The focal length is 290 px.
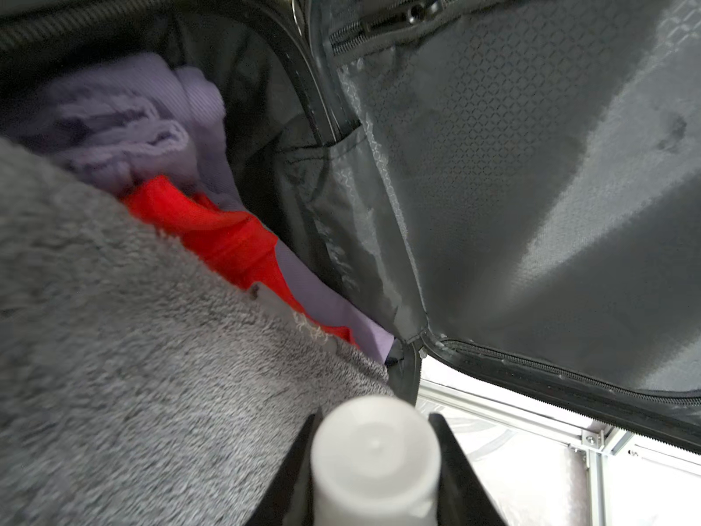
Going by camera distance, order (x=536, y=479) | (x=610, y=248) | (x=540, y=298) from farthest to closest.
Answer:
(x=536, y=479) > (x=540, y=298) > (x=610, y=248)

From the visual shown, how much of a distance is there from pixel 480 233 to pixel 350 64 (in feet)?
0.450

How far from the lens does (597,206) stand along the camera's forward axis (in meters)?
0.158

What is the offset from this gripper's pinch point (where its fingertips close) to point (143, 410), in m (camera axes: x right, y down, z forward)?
(-0.078, -0.004, 0.014)

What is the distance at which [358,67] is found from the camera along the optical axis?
0.168 meters

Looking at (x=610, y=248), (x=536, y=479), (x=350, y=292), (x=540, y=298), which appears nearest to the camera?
(x=610, y=248)

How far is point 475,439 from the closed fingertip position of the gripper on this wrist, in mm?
675

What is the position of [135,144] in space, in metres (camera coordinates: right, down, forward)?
(-0.070, -0.036, 0.104)

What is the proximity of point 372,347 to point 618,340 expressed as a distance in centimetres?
21.1

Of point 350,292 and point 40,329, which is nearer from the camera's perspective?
point 40,329

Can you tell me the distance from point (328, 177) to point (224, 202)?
0.210 feet

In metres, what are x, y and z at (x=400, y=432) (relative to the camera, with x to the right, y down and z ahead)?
(0.013, 0.041, 0.076)

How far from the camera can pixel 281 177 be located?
0.705 ft

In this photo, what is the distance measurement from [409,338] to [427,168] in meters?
0.183

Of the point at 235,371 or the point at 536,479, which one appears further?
the point at 536,479

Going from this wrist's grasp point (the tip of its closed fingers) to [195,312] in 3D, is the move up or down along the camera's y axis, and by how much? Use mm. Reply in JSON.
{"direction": "up", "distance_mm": 33}

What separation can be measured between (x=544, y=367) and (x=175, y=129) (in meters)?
0.342

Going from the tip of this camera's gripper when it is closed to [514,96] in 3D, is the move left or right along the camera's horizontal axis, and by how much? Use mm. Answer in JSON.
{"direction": "right", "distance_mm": 75}

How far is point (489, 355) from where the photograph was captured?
12.86 inches

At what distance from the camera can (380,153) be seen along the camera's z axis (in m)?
0.203

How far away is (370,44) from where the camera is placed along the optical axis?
0.159m

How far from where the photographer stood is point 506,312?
260 millimetres

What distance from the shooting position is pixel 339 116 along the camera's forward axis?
177mm

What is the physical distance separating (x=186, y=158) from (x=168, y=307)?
5.2 centimetres

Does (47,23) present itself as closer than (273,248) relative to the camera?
Yes

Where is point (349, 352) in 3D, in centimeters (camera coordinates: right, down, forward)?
(0.1, 6.2, 22.1)

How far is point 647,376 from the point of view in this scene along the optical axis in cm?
22.1
